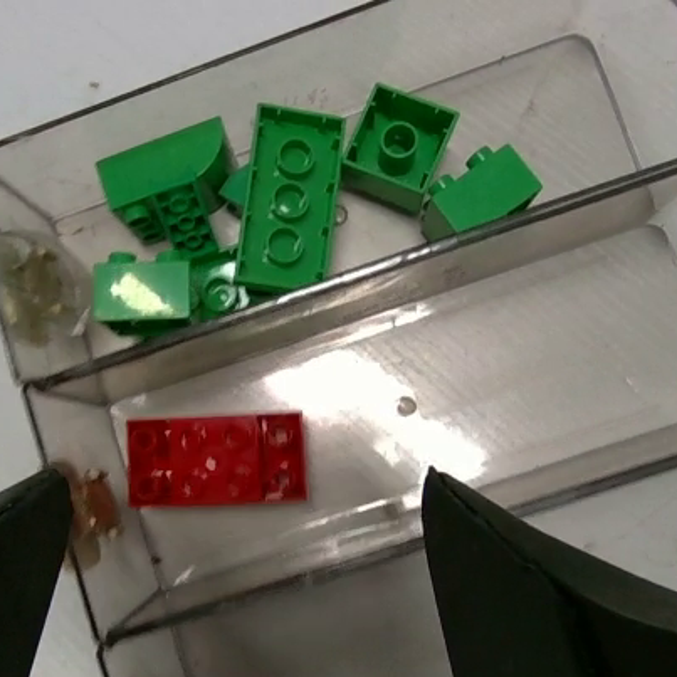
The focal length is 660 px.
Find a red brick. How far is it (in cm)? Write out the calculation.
Pixel: (217, 459)
Edge pixels: (128, 465), (304, 456)
Size in the image = √((304 - 128)² + (465 - 456)²) = 176 px
Actual size ≈ 6.3 cm
Distance = focal length × actual size / size in the image = 660 × 6.3 / 176 = 23.6 cm
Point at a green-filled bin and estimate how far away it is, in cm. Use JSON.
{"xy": [541, 93], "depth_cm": 25.0}
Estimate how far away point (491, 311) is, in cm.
24.7
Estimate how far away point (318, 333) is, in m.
0.251
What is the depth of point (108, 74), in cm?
26.8
